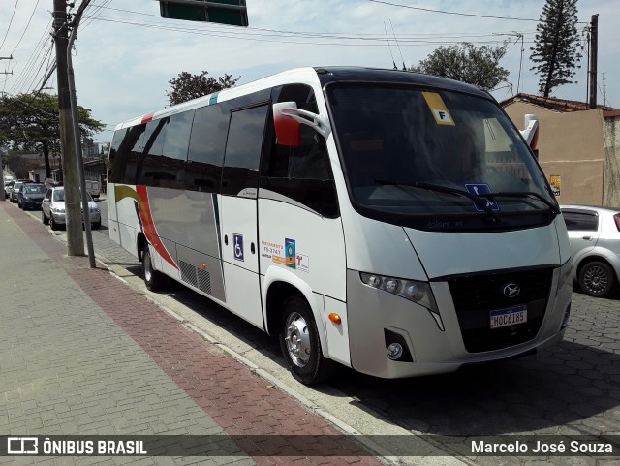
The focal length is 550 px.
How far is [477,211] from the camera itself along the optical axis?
4.34 metres

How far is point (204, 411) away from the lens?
15.0 feet

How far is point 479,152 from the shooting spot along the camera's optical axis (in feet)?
15.9

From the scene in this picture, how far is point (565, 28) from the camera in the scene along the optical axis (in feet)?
141

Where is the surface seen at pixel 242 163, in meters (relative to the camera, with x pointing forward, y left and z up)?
(5.97, 0.73, 0.76)

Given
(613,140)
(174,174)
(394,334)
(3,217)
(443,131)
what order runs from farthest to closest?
1. (3,217)
2. (613,140)
3. (174,174)
4. (443,131)
5. (394,334)

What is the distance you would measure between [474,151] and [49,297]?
7.39 m

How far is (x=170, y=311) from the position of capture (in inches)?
317

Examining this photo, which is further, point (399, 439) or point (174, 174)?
point (174, 174)

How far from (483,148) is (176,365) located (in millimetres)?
3715

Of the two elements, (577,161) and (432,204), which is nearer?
(432,204)

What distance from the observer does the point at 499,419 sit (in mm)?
4402

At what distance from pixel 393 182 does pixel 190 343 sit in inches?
135

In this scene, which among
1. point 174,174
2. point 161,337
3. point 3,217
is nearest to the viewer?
point 161,337

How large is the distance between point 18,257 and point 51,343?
29.3 feet

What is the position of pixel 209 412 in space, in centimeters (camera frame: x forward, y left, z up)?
(455, 83, -148)

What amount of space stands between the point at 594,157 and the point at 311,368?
15647 mm

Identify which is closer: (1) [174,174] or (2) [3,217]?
(1) [174,174]

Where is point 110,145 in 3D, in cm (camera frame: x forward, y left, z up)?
(1193, 431, 189)

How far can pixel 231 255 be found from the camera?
6297mm

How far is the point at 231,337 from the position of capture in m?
6.89

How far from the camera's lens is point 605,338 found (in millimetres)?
6492

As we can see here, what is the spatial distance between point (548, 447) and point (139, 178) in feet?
26.2
